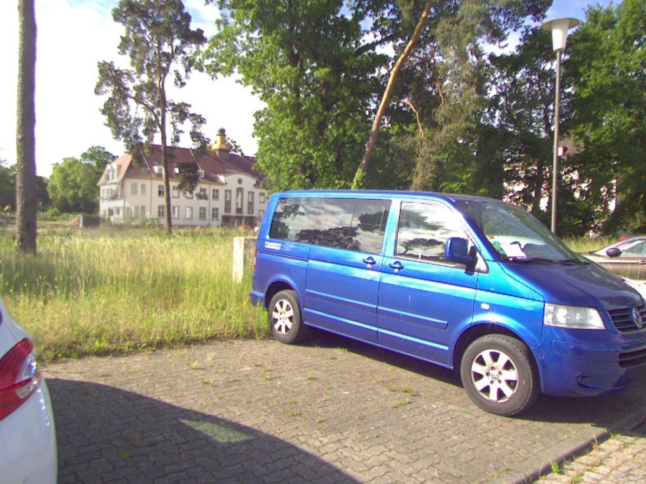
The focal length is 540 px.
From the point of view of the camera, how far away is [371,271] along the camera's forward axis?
5792mm

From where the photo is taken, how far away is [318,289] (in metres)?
6.35

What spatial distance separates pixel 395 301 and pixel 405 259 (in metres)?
0.44

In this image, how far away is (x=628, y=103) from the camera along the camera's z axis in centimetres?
4236

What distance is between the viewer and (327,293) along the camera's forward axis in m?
6.29

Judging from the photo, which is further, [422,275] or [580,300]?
[422,275]

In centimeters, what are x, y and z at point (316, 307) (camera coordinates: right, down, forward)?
(-8, 77, 649)

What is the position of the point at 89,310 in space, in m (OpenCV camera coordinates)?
(-2.98, 0.84, 6.75)

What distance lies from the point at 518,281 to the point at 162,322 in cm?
426

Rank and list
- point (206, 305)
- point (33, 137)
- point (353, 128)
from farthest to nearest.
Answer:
1. point (353, 128)
2. point (33, 137)
3. point (206, 305)

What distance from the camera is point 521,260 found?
486 cm

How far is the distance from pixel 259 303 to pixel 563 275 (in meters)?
3.84

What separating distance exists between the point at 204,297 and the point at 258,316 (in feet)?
4.53

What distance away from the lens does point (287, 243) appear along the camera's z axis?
691 centimetres

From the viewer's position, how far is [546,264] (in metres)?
4.75

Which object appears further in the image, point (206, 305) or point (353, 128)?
point (353, 128)

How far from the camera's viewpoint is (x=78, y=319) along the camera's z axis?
20.8 feet

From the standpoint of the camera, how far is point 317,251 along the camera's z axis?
6465 mm

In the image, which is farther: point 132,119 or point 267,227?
point 132,119

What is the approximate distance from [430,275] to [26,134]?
1226 centimetres

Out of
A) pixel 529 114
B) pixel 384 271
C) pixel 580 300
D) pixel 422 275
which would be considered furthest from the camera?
pixel 529 114

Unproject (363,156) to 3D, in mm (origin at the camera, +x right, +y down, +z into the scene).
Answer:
(2666, -5460, 35432)

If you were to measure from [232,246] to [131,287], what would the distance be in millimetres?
1662
